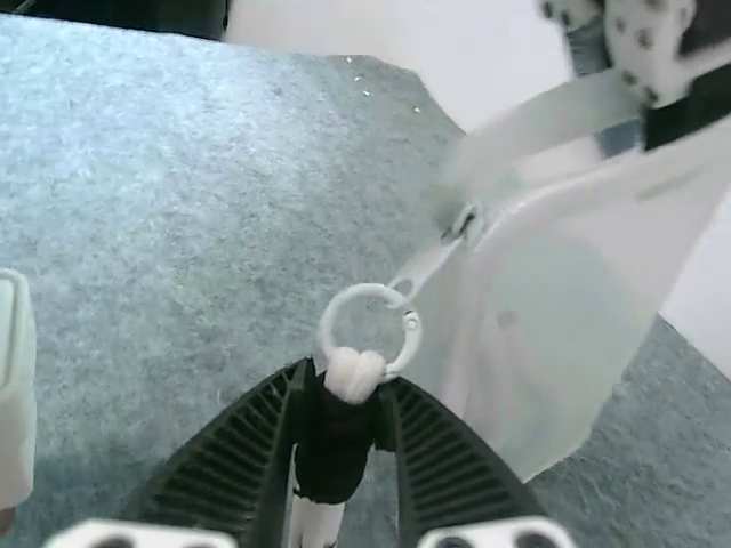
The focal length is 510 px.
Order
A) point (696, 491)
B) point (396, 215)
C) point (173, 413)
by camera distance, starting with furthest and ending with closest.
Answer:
1. point (396, 215)
2. point (696, 491)
3. point (173, 413)

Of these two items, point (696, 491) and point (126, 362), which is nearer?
point (126, 362)

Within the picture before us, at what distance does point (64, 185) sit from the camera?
31.7cm

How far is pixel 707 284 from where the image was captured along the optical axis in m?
0.449

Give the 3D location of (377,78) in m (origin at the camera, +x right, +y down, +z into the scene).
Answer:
(0.002, -0.217, 0.570)

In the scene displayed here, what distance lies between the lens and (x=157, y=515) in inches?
3.14

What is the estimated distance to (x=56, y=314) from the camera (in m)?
0.260

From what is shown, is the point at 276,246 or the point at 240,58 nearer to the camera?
the point at 276,246

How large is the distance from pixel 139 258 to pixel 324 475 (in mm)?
219

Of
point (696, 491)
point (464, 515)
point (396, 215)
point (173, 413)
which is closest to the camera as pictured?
point (464, 515)

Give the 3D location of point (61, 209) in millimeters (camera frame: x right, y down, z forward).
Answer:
(-185, -38, 304)

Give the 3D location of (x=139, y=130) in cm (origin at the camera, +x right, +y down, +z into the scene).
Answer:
(-17.1, -10.5, 37.5)

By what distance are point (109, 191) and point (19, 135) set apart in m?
0.074

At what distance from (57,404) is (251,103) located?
0.300 meters

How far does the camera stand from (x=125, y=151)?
0.356 metres

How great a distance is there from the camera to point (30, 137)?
1.101 feet

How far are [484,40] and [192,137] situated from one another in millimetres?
380

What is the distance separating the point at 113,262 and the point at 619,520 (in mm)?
318

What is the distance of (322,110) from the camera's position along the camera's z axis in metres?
0.480

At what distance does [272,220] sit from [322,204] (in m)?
0.046

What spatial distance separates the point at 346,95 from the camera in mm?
517

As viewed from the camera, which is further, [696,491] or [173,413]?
[696,491]

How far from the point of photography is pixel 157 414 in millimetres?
243
